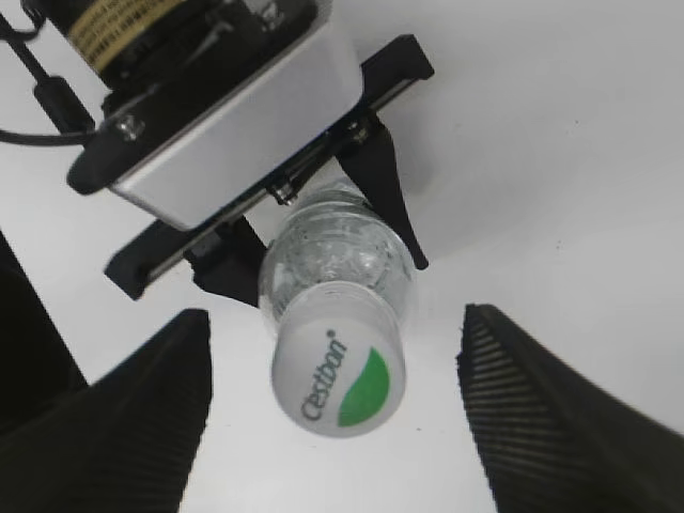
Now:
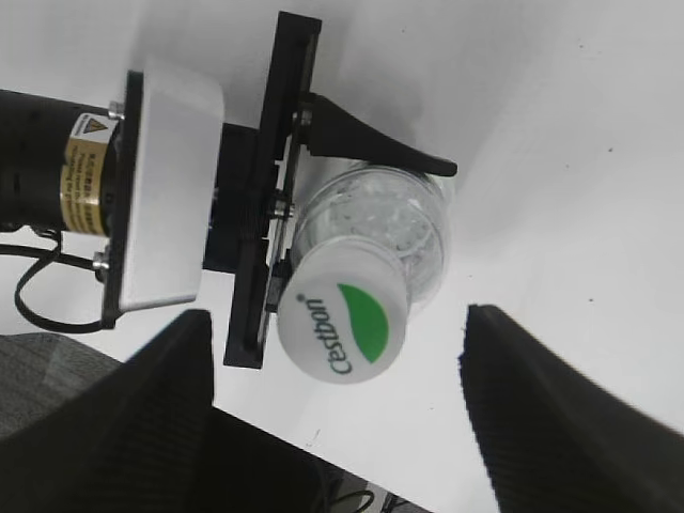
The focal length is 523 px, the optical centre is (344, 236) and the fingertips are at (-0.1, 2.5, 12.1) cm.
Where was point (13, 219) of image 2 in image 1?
out of view
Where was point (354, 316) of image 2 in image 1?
[361, 378]
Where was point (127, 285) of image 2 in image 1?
[140, 176]
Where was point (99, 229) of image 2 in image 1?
[101, 64]
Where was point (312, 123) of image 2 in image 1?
[362, 146]
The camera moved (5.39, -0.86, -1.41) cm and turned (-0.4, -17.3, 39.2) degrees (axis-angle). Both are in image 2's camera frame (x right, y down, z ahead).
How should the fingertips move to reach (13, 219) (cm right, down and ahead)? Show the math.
In image 1: out of view, so can't triangulate
Depth: about 22.4 cm
Right of the camera: about -14.0 cm
Down from the camera: about -0.7 cm
From the fingertips = (right, down, depth) - fingertips = (-14.0, -0.7, 22.4) - (-0.1, 2.5, 12.1) = (-13.9, -3.2, 10.3) cm
Between the fingers? no
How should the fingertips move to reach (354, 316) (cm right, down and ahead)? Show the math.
In image 1: (361, 378)
Lens distortion: small
Corrected for the turn = (361, 378) rotated by (0.4, 17.3, -39.2) degrees = (608, 285)
Disparity in x = 608 - 354 = 254 px
Pixels from centre = 608 - 344 = 264 px
Depth = (focal length * move right - pixels from centre * move ahead) / disparity = (523 * 5.39 - 264 * (-1.41)) / 254 = (2818.97 - (-372.24)) / 254 = 3191.21 / 254 = 12.6 cm
Right of the camera = (x - centre x) * depth / focal length = (354 - 344) * 12.6 / 523 = 0.2 cm
Down from the camera = (y - centre y) * depth / focal length = (316 - 236) * 12.6 / 523 = 1.9 cm
From the fingertips = (right, down, depth) - fingertips = (0.2, 1.9, 12.6) - (-0.1, 2.5, 12.1) = (0.3, -0.6, 0.5) cm
Between the fingers? maybe
